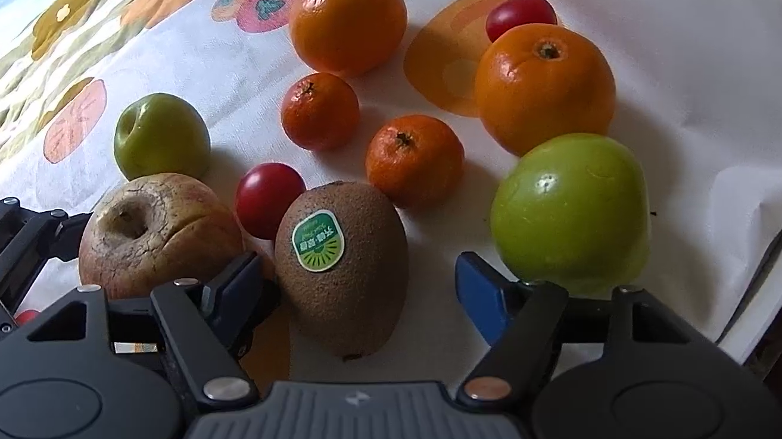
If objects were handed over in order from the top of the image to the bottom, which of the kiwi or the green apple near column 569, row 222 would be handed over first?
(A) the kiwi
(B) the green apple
B
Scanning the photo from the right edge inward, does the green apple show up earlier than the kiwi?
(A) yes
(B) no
A
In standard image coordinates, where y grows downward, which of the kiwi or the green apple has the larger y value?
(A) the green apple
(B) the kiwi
B
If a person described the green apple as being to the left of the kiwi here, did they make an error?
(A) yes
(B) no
A
